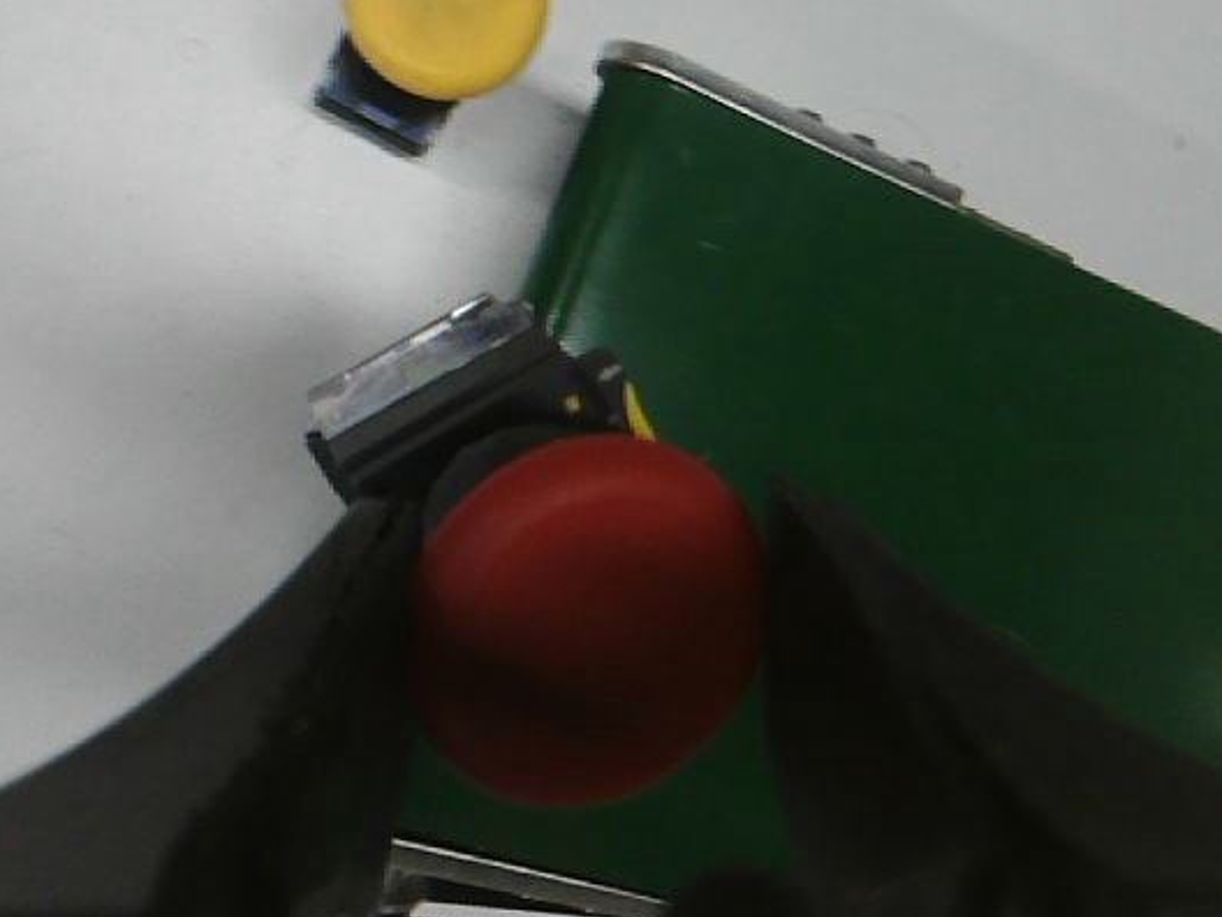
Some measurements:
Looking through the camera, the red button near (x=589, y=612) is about 10.9 centimetres away.
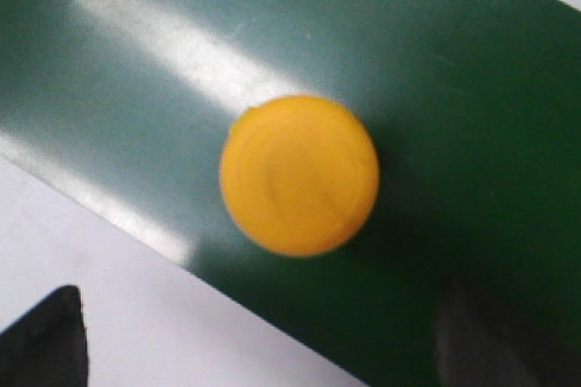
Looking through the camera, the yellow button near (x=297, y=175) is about 15.5 centimetres away.
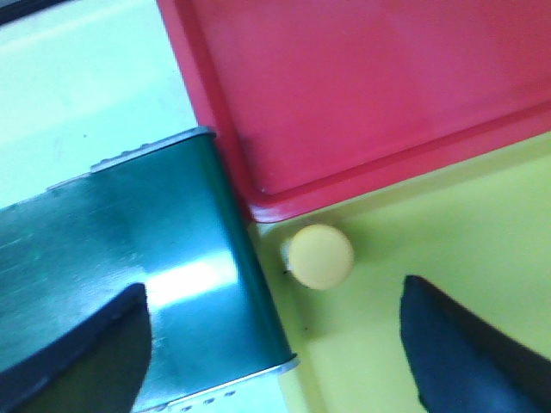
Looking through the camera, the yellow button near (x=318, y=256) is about 24.2 centimetres away.
